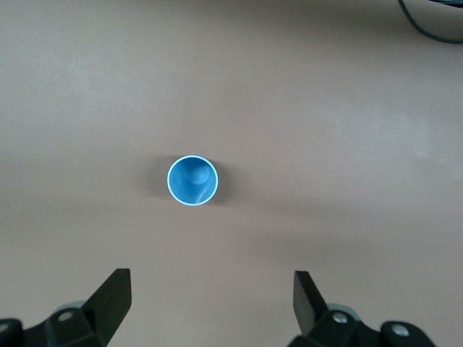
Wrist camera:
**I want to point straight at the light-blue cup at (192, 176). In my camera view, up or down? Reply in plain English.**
That's a move up.

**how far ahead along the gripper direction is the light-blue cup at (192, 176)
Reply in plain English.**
Close to 37.6cm.

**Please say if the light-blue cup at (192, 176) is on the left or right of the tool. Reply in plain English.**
Should be left.

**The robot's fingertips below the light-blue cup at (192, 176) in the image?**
Yes.

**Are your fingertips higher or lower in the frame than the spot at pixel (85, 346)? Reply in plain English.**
The fingertips are higher in the frame.

